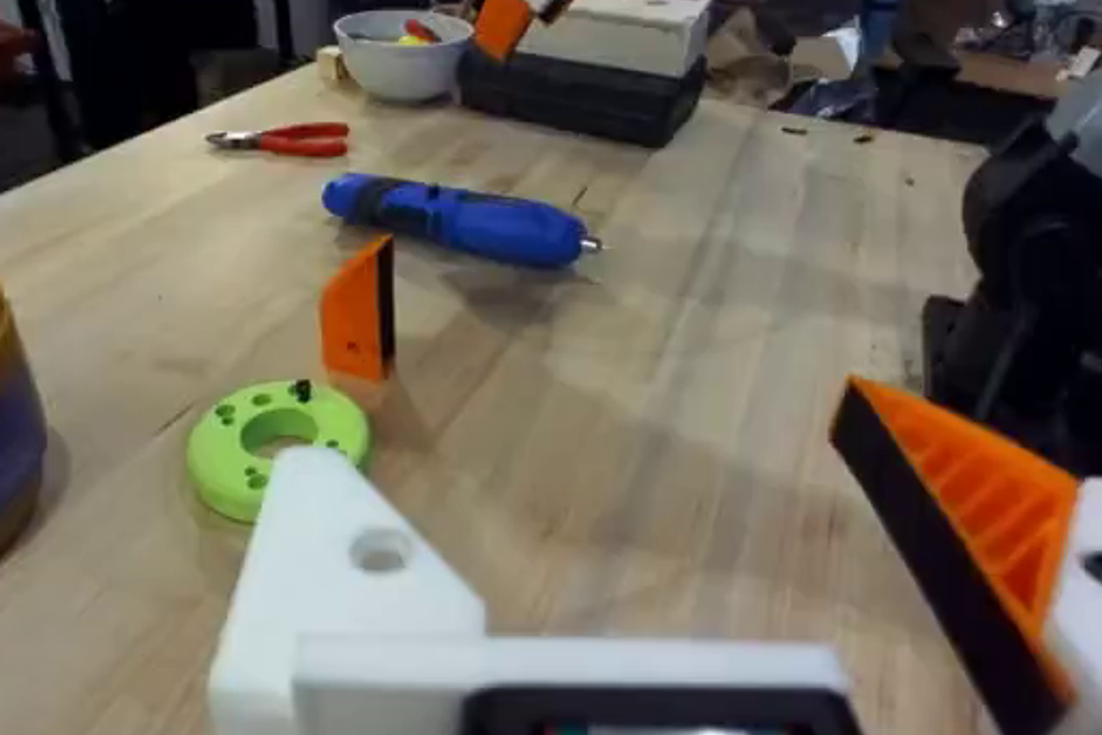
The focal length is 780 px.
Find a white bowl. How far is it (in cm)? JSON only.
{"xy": [399, 54], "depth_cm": 79.2}
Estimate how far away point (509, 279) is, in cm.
56.2
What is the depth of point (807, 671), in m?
0.10
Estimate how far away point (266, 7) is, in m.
2.71
